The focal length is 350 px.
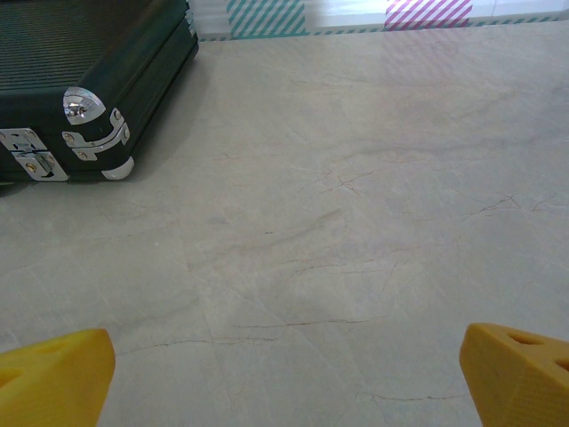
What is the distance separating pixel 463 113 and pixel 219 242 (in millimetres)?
207

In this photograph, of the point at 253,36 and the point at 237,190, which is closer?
the point at 237,190

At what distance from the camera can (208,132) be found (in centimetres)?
27.9

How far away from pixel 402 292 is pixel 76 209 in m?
0.215

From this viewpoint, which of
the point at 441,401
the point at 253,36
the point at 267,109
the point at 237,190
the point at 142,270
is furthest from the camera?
the point at 253,36

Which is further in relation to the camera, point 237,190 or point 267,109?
point 267,109

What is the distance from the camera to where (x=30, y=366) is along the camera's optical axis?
0.236 ft

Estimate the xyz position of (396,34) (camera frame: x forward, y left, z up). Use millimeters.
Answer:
(358, -120, 186)

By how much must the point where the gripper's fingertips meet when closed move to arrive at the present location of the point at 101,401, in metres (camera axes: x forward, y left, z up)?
(-0.003, 0.048, -0.013)

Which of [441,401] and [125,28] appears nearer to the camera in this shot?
[441,401]

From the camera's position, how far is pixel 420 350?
0.157 m

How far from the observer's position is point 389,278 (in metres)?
0.182

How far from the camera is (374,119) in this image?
0.883ft

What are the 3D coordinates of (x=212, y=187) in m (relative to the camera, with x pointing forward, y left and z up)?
(0.239, 0.047, 0.019)

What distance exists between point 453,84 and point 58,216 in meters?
0.320

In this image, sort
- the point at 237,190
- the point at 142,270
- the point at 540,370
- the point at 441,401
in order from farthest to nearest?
the point at 237,190
the point at 142,270
the point at 441,401
the point at 540,370

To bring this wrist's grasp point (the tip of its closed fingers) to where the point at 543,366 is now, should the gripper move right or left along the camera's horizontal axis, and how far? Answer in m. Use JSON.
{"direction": "right", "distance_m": 0.049}

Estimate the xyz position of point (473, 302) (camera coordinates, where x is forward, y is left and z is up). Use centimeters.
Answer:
(16.9, -9.4, -4.3)

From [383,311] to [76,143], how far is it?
19.9cm

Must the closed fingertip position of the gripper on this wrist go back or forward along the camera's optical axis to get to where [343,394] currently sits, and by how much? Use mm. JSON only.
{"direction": "forward", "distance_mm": 56}

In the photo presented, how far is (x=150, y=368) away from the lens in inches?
6.45

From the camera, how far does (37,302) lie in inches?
7.63

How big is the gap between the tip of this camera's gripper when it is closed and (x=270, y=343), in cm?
7.8

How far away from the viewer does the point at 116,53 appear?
0.227 m

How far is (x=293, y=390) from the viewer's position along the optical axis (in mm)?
152

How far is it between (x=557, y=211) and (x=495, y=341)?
165 millimetres

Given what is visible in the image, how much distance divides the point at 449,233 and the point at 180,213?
0.535 ft
